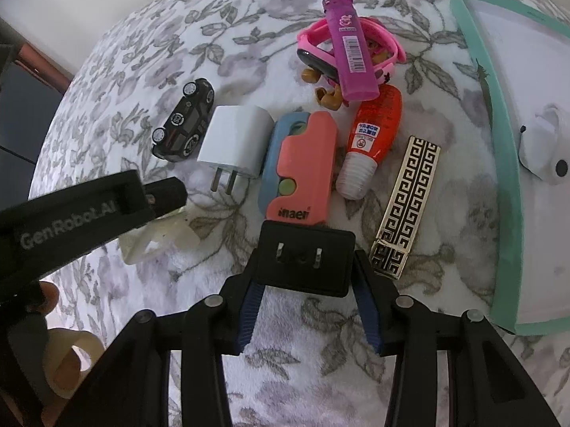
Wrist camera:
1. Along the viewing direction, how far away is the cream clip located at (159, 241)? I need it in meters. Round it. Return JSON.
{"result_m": 0.13}
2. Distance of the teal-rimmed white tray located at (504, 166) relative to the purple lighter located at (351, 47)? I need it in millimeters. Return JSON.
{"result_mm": 114}
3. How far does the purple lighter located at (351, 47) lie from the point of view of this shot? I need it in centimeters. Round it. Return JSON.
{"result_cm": 11}
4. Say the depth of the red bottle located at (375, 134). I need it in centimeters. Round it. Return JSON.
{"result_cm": 13}
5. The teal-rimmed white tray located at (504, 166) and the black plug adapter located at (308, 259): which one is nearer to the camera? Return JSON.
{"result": "black plug adapter"}
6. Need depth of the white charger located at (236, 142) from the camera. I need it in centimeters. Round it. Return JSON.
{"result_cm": 14}
